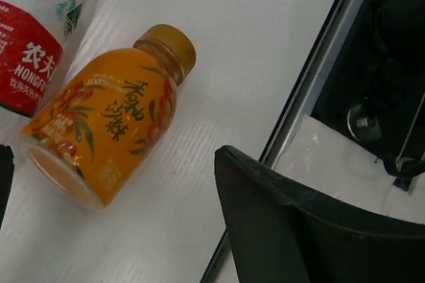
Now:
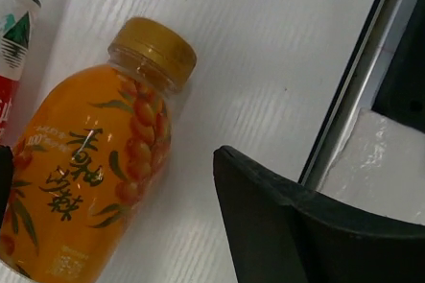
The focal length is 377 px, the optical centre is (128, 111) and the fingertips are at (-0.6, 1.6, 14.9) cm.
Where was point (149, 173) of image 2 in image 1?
[164, 127]
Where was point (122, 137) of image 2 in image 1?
[158, 93]
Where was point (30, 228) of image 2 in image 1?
[90, 139]
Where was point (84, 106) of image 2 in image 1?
[135, 66]
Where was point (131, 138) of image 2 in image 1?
[163, 96]
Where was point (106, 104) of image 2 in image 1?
[151, 68]
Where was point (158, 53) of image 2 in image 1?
[178, 48]
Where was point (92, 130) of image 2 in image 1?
[141, 82]
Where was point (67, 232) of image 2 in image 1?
[114, 149]
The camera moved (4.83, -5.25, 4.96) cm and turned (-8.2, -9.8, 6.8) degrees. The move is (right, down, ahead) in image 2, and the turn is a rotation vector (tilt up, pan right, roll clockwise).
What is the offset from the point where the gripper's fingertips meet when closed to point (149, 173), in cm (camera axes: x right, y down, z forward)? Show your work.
Match in image 1: (164, 127)
Lens distortion: small
Corrected for the turn = (164, 127) rotated by (8.2, 9.8, -6.8) degrees = (230, 64)
Disparity in y = 64 - 173 = -109 px
Pixels from centre = 64 - 111 = -47 px
Depth = (focal length * move down - pixels from centre * move ahead) / disparity = (377 * (-5.25) - (-47) * 4.96) / (-109) = (-1979.25 - (-233.12)) / (-109) = -1746.13 / (-109) = 16.0 cm
Right of the camera = (x - centre x) * depth / focal length = (149 - 128) * 16.0 / 377 = 0.9 cm
Down from the camera = (y - centre y) * depth / focal length = (173 - 111) * 16.0 / 377 = 2.6 cm
From the fingertips = (right, down, depth) - fingertips = (0.9, 2.6, 16.0) - (-0.6, 1.6, 14.9) = (1.5, 1.0, 1.1) cm
Between the fingers? maybe
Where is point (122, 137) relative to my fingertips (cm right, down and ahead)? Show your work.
Match in image 1: (158, 93)
Lens distortion: small
Corrected for the turn = (158, 93) rotated by (8.2, 9.8, -6.8) degrees = (220, 29)
Disparity in y = 29 - 137 = -108 px
Pixels from centre = 29 - 111 = -82 px
Depth = (focal length * move down - pixels from centre * move ahead) / disparity = (377 * (-5.25) - (-82) * 4.96) / (-108) = (-1979.25 - (-406.72)) / (-108) = -1572.53 / (-108) = 14.6 cm
Right of the camera = (x - centre x) * depth / focal length = (122 - 128) * 14.6 / 377 = -0.2 cm
Down from the camera = (y - centre y) * depth / focal length = (137 - 111) * 14.6 / 377 = 1.0 cm
From the fingertips = (right, down, depth) - fingertips = (-0.2, 1.0, 14.6) - (-0.6, 1.6, 14.9) = (0.4, -0.6, -0.3) cm
Between the fingers? yes
